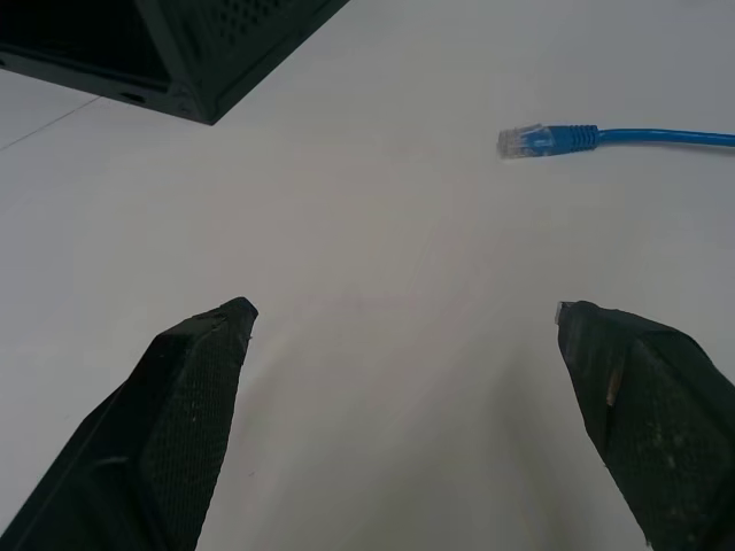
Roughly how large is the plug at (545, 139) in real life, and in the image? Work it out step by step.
Actual size ~ 4.3 cm
Opposite edges: (497, 143), (599, 135)
Apparent size = sqrt((599 - 497)**2 + (143 - 135)**2) = 102 px
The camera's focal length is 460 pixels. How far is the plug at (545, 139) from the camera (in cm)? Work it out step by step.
Distance = focal length * actual size / apparent size = 460 * 4.3 / 102 = 19.4 cm
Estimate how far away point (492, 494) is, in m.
0.113
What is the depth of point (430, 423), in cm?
13.4
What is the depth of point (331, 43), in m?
0.288
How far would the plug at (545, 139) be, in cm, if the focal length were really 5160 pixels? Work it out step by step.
Distance = focal length * actual size / apparent size = 5160 * 4.3 / 102 = 217.5 cm
